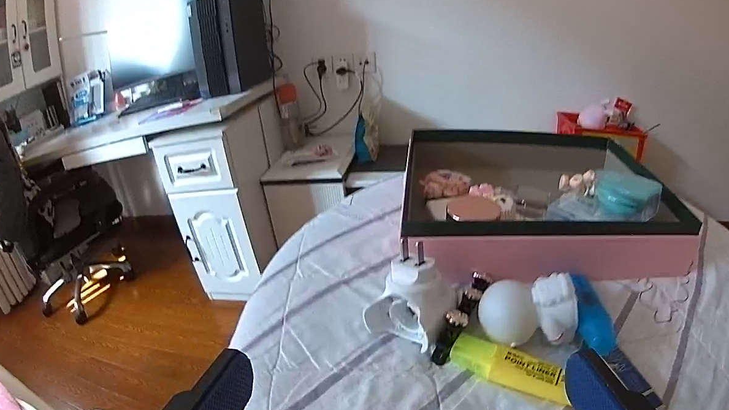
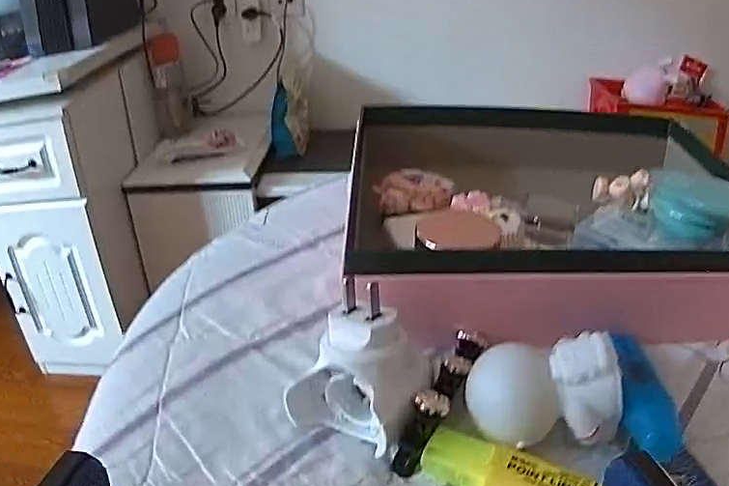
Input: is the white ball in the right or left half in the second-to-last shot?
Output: right
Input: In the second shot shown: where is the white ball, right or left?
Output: right
